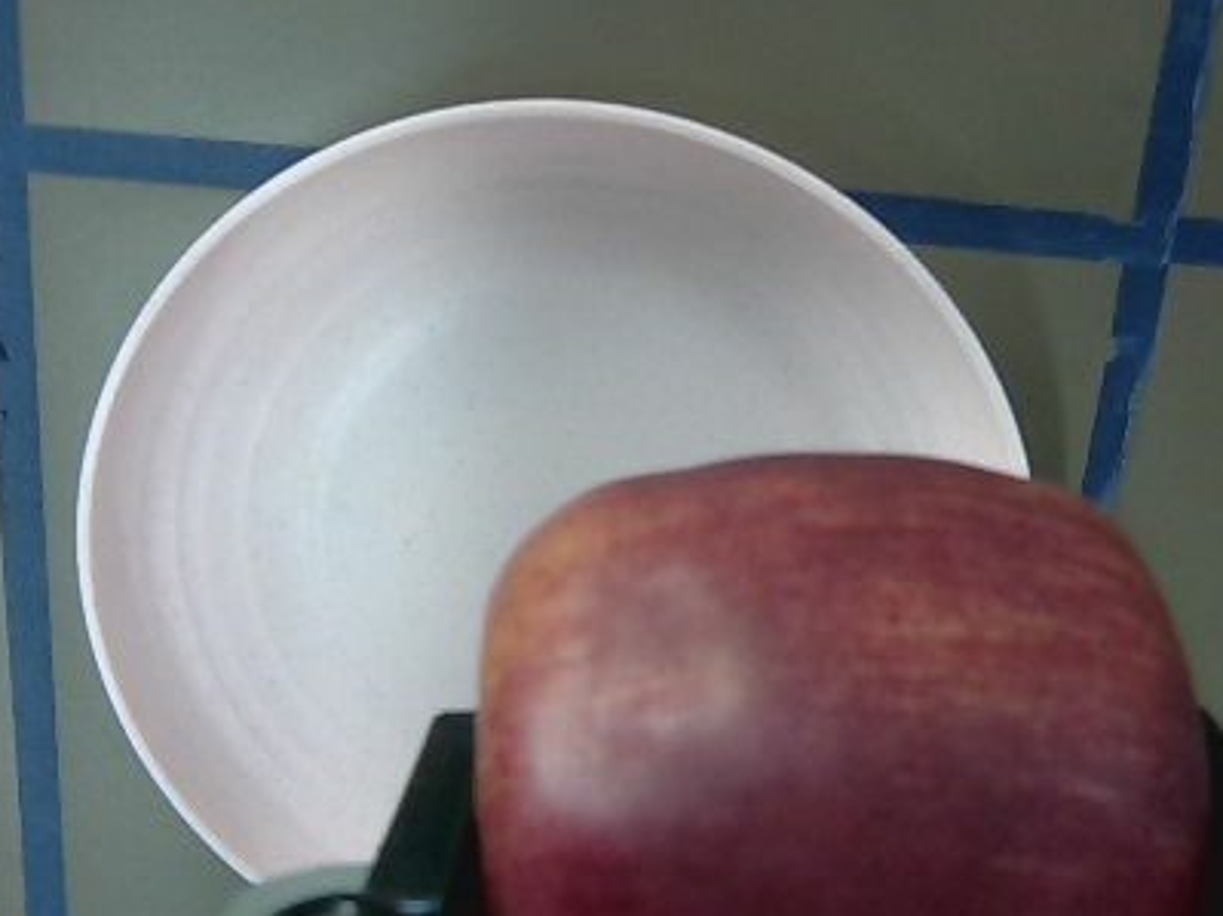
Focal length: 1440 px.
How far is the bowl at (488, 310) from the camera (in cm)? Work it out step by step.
Actual size: about 18.1 cm
Edge pixels: (97, 648), (853, 205)
Size in pixels = sqrt((853 - 97)^2 + (648 - 205)^2) = 876 px
Distance = focal length * actual size / size in pixels = 1440 * 18.1 / 876 = 29.8 cm
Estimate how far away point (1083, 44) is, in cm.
29.1
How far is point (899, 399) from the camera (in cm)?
30.1
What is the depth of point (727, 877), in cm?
11.6
